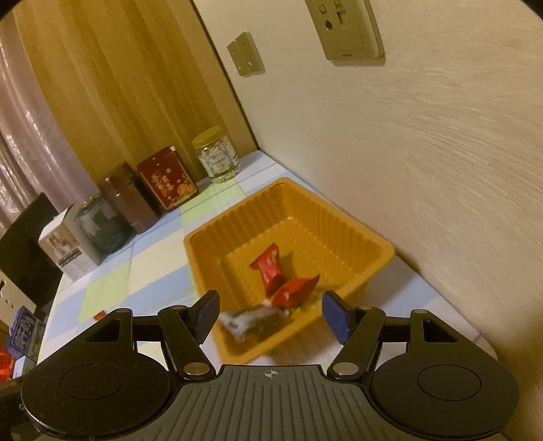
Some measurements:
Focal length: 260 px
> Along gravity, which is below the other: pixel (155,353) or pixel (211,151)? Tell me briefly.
The one that's lower is pixel (155,353).
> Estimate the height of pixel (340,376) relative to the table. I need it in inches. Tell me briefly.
Pixel (340,376) is 8.3 inches above the table.
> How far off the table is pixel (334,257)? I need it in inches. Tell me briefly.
Relative to the table, the height of pixel (334,257) is 0.0 inches.
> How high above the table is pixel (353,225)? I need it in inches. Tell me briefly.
Pixel (353,225) is 2.5 inches above the table.
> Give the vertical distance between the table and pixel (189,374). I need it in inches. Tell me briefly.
Pixel (189,374) is 8.9 inches above the table.
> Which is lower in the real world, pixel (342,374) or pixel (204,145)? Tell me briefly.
Of pixel (342,374) and pixel (204,145), pixel (204,145) is lower.
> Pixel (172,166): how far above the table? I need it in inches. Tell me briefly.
Relative to the table, the height of pixel (172,166) is 4.5 inches.
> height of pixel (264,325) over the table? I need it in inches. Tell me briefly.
Measured up from the table, pixel (264,325) is at 1.8 inches.
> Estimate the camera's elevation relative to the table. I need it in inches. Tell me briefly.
The camera is 10.9 inches above the table.
